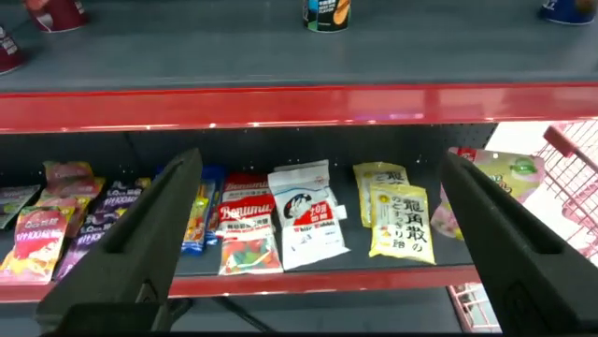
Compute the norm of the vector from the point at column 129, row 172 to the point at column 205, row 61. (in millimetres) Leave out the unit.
540

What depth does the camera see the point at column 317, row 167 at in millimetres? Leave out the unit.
701

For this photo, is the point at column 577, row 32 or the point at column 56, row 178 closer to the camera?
point at column 577, row 32

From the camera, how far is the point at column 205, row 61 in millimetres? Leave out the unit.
343

